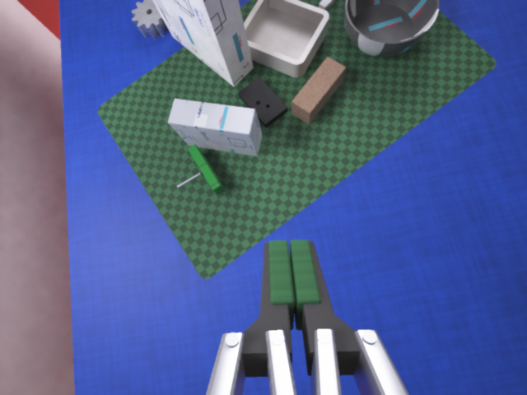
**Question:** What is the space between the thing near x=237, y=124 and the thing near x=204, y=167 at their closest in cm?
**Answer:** About 0.5 centimetres

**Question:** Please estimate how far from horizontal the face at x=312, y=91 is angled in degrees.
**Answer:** About 0 deg

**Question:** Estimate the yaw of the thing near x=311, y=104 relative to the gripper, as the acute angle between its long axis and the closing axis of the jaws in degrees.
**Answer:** About 51 deg

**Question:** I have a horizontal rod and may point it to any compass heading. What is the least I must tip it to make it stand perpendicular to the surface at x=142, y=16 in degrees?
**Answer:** About 89 deg

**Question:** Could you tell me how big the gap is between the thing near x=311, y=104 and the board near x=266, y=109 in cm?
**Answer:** About 0.6 centimetres

